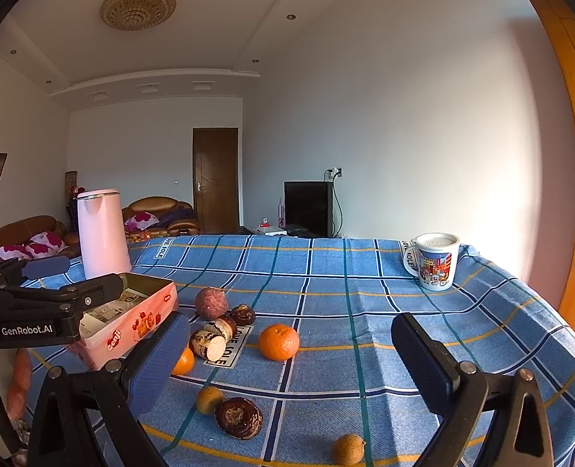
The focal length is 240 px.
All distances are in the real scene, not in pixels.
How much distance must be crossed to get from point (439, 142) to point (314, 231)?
3.944 ft

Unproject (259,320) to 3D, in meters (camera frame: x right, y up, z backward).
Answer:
(-0.041, -0.129, -0.342)

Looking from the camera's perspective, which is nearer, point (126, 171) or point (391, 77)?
point (391, 77)

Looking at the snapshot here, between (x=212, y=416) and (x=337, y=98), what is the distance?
2083 mm

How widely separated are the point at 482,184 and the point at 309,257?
3.121 ft

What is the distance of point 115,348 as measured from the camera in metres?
0.222

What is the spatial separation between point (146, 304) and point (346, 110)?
1857 millimetres

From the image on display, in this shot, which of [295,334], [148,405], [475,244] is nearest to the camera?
[148,405]

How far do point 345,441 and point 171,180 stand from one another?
179.64 inches

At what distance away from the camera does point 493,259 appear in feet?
2.707

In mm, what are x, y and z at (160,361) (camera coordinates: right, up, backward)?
(-50, -49, -75)

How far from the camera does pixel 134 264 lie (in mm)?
567

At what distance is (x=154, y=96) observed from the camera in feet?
11.397

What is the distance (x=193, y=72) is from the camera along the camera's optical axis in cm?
297.3

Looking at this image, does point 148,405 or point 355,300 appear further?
point 355,300

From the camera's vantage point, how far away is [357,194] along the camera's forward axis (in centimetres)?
169.9

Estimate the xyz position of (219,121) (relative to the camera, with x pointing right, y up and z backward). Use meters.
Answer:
(-1.296, 2.152, -4.215)

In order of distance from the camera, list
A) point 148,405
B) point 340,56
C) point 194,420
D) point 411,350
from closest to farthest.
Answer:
point 148,405, point 411,350, point 194,420, point 340,56

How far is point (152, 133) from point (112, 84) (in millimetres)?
1286

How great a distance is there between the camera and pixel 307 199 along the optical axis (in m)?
2.018

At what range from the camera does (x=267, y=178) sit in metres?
3.355

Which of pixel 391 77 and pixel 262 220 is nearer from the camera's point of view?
pixel 391 77

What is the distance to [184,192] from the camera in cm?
415.3
